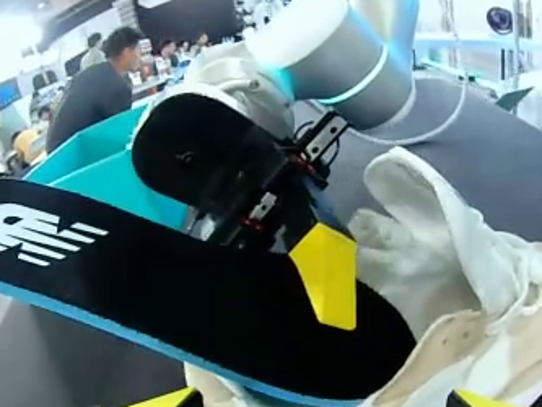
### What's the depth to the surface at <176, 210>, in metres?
0.461

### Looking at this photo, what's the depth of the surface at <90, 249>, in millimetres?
107

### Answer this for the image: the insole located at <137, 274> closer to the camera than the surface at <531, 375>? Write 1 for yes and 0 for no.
1

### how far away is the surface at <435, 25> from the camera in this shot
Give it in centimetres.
417.1

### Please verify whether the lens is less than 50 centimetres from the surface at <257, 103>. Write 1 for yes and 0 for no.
1

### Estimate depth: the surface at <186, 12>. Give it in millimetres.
5526

